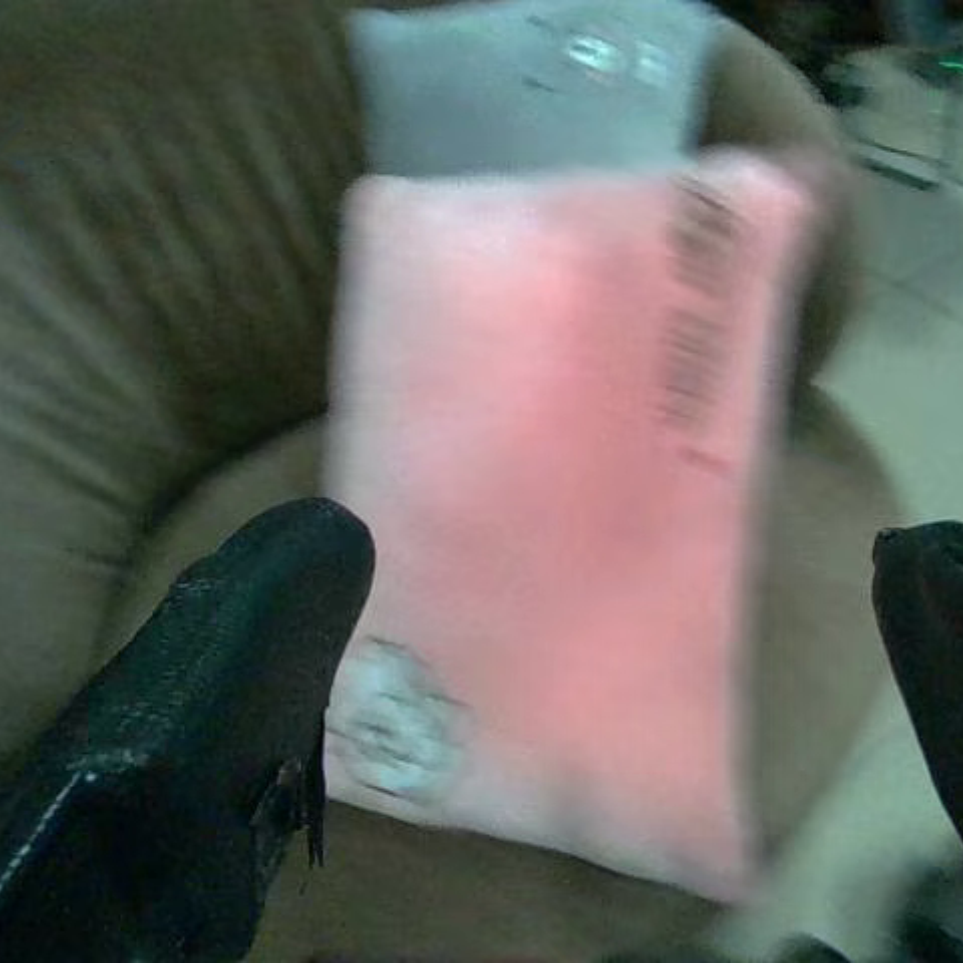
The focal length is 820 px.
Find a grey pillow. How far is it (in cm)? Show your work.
Location: (518, 85)
Edges: (362, 92), (703, 78)
Span in the image = sqrt((703 - 362)^2 + (92 - 78)^2) = 341 px
Physical span: about 24.9 cm
Depth = focal length * physical span / span in the image = 820 * 24.9 / 341 = 59.9 cm
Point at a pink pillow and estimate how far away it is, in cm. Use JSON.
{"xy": [558, 370], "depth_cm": 43.5}
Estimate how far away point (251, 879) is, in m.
0.071
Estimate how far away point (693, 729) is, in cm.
43.6
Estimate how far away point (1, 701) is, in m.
0.503
